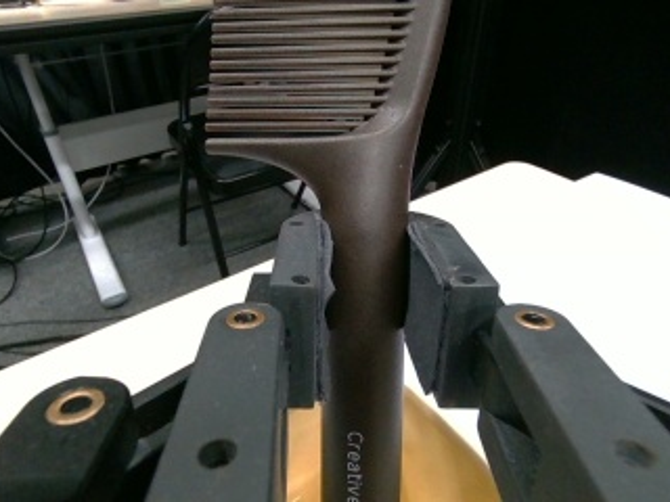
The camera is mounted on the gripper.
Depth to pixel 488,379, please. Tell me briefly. 0.08 m from the camera.
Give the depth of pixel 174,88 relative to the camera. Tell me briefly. Looks like 1.55 m.
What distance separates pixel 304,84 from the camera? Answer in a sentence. It's about 0.10 m away.
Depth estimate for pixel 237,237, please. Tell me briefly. 1.49 m or so.
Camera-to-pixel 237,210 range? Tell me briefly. Roughly 1.62 m.
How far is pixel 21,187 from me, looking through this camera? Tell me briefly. About 1.54 m from the camera.
